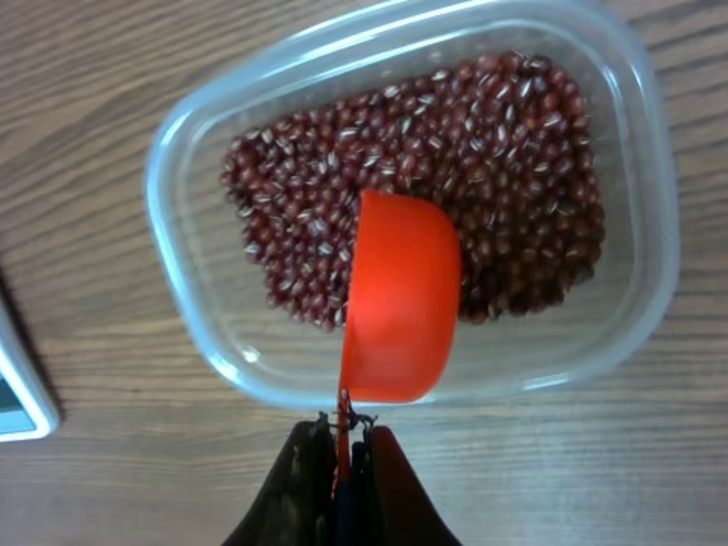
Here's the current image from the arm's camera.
extra depth of the point at (146, 291) over the point at (592, 132) = 0.11 m.
range the point at (293, 264) to the point at (592, 132) = 0.12 m.
nearer to lens (the point at (320, 96) / the point at (293, 264)) = The point at (320, 96).
